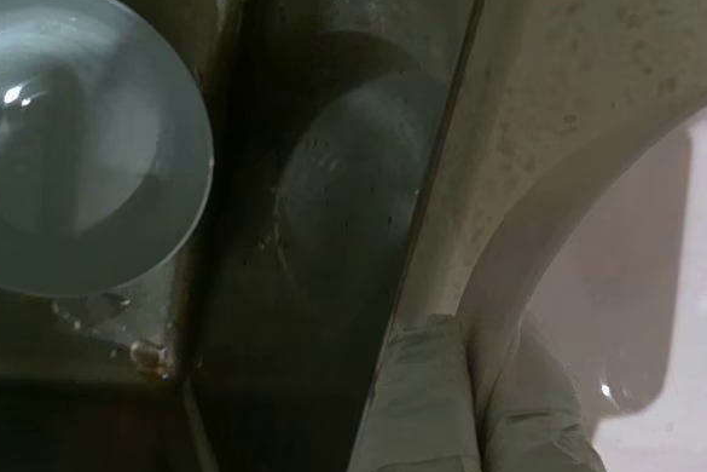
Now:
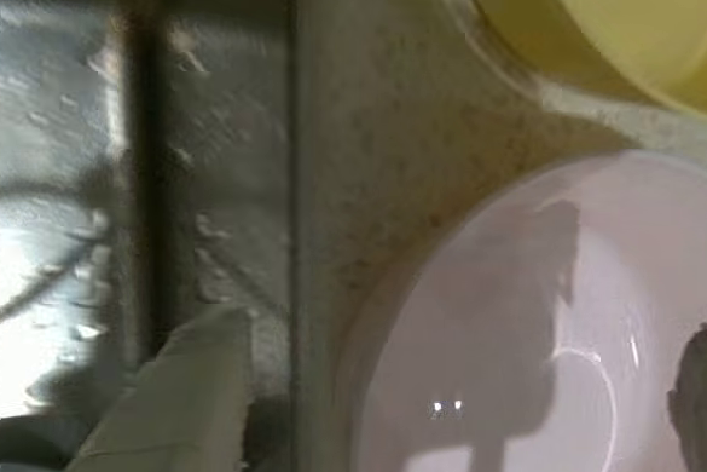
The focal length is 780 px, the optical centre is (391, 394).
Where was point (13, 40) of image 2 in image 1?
out of view
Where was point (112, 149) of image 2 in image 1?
out of view
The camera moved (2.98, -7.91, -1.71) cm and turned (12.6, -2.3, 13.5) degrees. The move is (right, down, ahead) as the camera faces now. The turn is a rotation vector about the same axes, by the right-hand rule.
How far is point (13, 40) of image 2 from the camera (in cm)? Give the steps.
In image 1: out of view, so can't triangulate
Depth by eye ≈ 34.1 cm
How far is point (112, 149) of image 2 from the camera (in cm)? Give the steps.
In image 1: out of view, so can't triangulate
Depth by eye ≈ 36.3 cm
